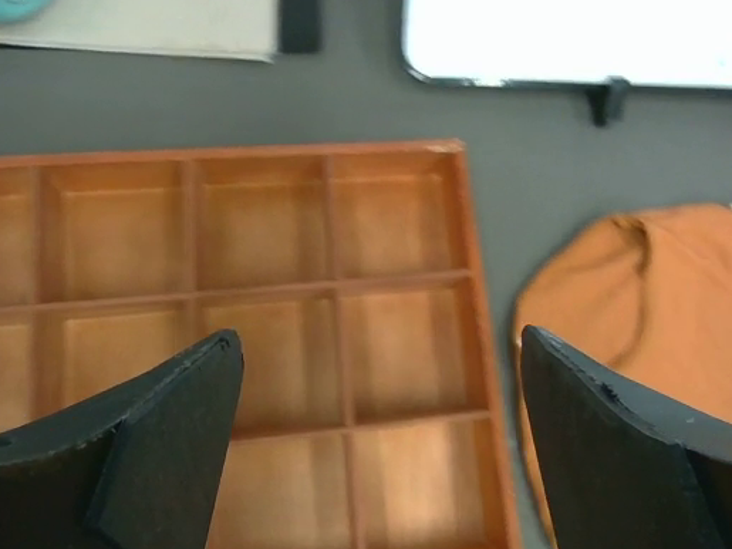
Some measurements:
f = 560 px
please estimate depth for point (393, 241)
Measure in cm. Tell me briefly. The camera is 38.2 cm from point (393, 241).
Work out whether point (431, 346) or point (117, 499) is the more distant one. Tell me briefly. I'd go with point (431, 346).
More than 80 cm between the camera and point (523, 9)? Reply YES or NO. NO
what depth is point (557, 189) at
Measure in cm. Tell me briefly. About 41.4 cm from the camera.
Estimate the true distance between point (393, 241) and point (580, 125). Measure in cm. Tell me briefly. I'd say 18.1 cm.
Point (563, 536) further away than point (580, 125)? Reply YES or NO. NO
